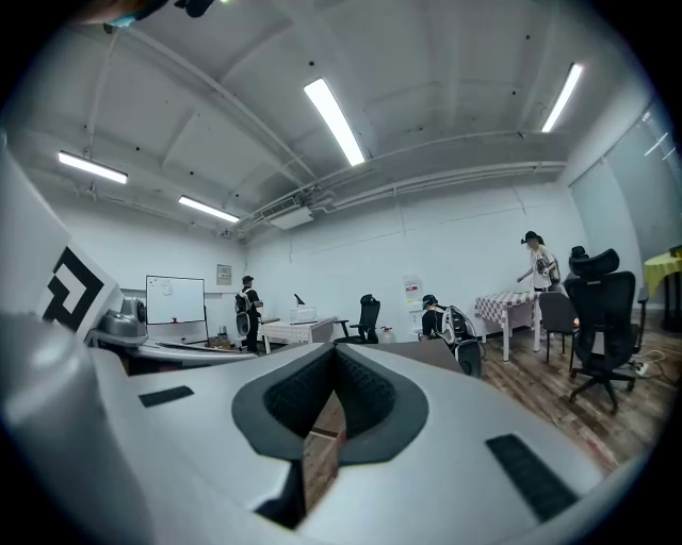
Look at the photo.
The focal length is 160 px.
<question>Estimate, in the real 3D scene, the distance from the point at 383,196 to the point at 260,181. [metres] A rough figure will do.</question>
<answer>The actual distance between the point at 383,196 and the point at 260,181 is close to 2.4 m.</answer>
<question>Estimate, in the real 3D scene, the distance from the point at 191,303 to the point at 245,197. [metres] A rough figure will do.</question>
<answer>The actual distance between the point at 191,303 and the point at 245,197 is close to 2.6 m.</answer>
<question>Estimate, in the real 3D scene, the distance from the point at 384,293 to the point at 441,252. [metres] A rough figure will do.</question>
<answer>The actual distance between the point at 384,293 and the point at 441,252 is close to 1.2 m.</answer>
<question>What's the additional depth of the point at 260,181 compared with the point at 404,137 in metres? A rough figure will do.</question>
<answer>The point at 260,181 is farther from the camera than the point at 404,137 by 0.4 m.</answer>
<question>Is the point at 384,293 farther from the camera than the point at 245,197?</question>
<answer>no</answer>
